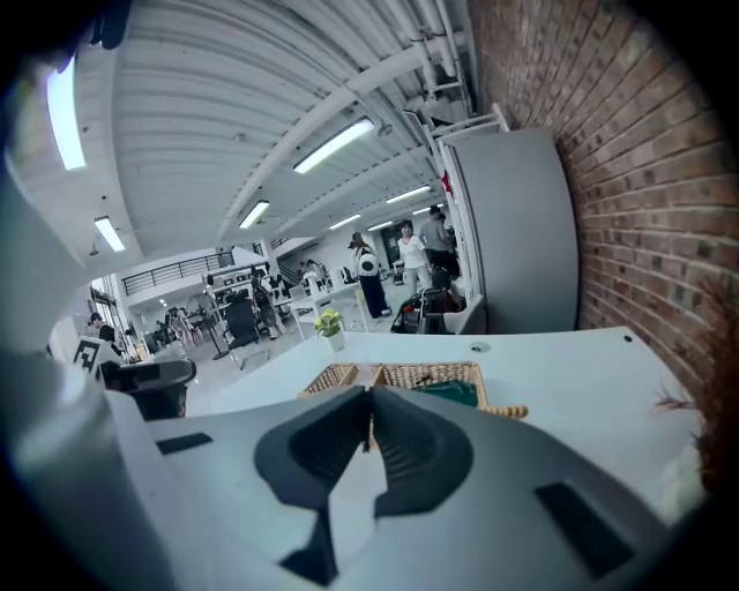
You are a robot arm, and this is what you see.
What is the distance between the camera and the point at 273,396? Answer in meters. About 0.44 meters.
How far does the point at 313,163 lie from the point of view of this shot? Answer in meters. It's 1.96 meters away.
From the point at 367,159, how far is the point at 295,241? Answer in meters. I get 2.94 meters.
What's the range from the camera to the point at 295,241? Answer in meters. About 4.63 meters.
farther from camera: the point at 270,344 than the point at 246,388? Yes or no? yes
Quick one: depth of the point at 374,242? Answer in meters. Depth: 4.93 meters.
